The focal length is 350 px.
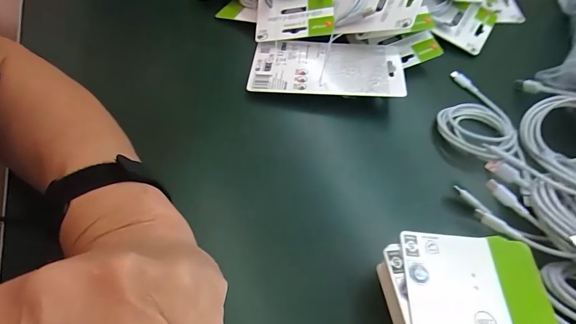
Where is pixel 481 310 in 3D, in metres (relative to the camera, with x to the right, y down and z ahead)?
(0.131, 0.101, 0.235)

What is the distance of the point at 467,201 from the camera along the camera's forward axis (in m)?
0.32

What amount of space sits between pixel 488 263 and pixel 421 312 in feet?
0.22

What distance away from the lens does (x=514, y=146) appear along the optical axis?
0.35 meters

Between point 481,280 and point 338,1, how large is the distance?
0.35 meters

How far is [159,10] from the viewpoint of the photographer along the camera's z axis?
1.17 metres

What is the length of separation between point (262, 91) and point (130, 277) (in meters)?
0.31

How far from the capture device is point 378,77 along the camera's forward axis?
0.40 m

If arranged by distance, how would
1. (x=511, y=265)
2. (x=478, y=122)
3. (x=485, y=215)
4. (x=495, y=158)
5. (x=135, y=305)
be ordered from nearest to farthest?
(x=135, y=305) < (x=511, y=265) < (x=485, y=215) < (x=495, y=158) < (x=478, y=122)

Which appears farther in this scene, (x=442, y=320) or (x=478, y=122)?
(x=478, y=122)

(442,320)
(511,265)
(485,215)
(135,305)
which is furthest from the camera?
(485,215)

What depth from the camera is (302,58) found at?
43.7 cm

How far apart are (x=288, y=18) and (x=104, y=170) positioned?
316mm

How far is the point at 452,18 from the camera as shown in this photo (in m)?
0.47

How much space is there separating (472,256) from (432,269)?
1.33 inches

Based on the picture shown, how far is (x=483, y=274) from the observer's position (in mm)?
249

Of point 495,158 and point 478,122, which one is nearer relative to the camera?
point 495,158

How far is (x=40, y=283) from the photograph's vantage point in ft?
0.36

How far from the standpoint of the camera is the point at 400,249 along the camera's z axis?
260mm

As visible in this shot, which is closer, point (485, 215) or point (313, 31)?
point (485, 215)

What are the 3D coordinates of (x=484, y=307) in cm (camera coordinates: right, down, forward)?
(13.4, 9.9, 23.6)

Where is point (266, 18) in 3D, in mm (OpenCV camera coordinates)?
(-29, -187, 453)

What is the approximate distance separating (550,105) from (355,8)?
0.766 feet
